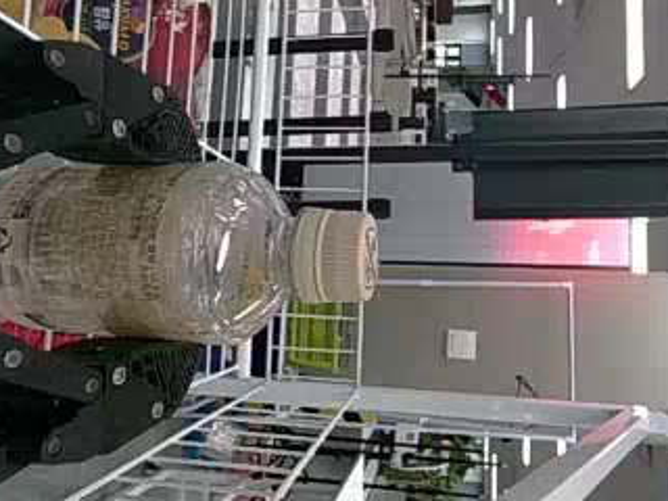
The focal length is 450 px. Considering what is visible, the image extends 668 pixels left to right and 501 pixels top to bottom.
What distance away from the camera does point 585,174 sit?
4.027 ft

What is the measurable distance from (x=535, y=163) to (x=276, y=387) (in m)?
1.142

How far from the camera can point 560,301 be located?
6.032ft

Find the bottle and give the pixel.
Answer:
(153, 251)

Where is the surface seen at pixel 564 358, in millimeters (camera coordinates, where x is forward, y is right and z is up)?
(1815, 957, -447)

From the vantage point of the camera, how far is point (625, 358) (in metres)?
1.780

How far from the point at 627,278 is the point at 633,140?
2.758ft

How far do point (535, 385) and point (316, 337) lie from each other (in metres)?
0.937

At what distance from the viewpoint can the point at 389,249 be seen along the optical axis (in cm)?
206.8

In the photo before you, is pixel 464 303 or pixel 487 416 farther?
pixel 464 303

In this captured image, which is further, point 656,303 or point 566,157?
point 656,303

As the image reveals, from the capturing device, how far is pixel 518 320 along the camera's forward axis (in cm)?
187.3

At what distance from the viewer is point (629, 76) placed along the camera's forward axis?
3.608 meters

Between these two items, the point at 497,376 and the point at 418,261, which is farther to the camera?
the point at 418,261

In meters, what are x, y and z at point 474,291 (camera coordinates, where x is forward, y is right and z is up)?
(1.931, 0.613, -0.177)

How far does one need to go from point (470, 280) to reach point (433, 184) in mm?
465

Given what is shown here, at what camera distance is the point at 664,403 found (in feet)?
5.683

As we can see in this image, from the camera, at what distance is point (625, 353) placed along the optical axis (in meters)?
1.781
